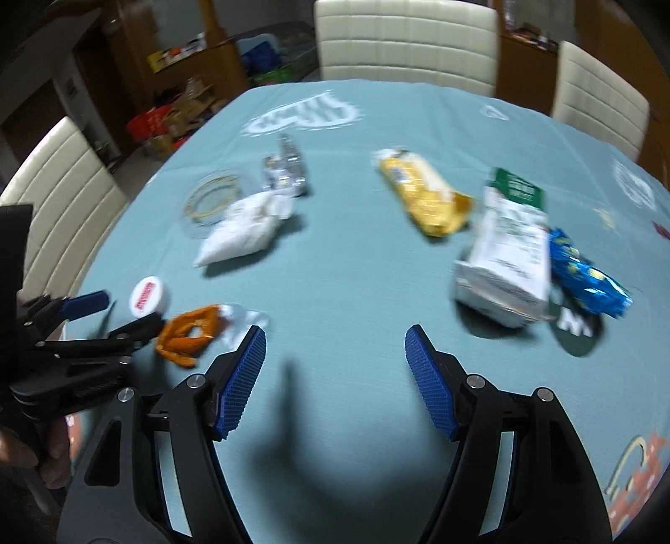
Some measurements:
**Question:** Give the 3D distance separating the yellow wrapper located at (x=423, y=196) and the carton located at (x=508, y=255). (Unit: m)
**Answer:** 0.078 m.

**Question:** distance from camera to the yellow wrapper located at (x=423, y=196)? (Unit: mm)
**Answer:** 176 mm.

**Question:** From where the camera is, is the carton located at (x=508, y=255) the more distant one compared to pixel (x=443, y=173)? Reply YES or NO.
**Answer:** NO.

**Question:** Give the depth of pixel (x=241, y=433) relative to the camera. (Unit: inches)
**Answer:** 4.7 in.

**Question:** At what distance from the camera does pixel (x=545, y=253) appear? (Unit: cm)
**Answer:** 11.8 cm.

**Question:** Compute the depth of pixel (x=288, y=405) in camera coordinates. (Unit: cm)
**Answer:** 12.8 cm.

